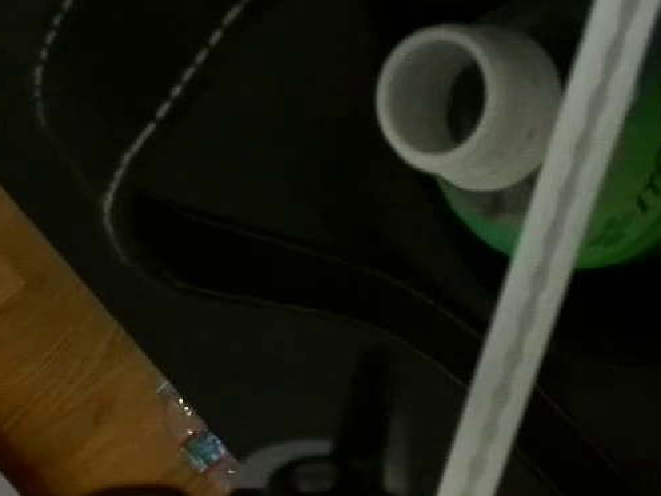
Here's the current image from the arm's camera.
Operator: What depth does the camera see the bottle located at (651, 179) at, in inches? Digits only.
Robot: 7.7
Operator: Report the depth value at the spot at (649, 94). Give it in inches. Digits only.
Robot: 7.4
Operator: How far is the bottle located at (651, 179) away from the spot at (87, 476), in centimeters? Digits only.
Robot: 92.4
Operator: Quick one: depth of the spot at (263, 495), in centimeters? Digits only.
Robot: 11.6
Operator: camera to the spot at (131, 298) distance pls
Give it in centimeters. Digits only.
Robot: 49.5
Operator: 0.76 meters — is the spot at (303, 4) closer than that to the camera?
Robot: Yes.
